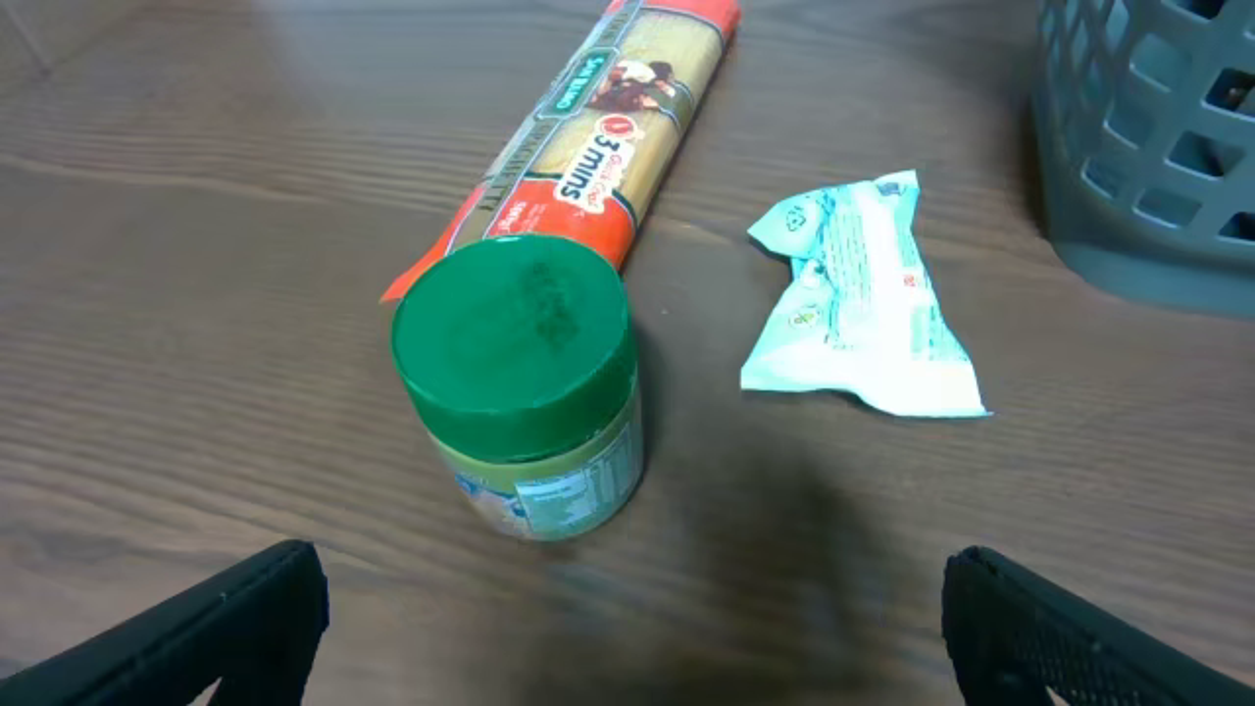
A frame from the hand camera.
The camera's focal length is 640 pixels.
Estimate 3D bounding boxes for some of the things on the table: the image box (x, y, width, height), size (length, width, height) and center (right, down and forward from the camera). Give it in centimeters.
green lid jar: [392, 235, 251, 304], [6.3, 6.1, 8.3], [-2.8, 1.8, 20.3] cm
white plastic packet: [741, 171, 247, 247], [10.7, 8.1, 4.7], [8.3, -2.4, 25.1] cm

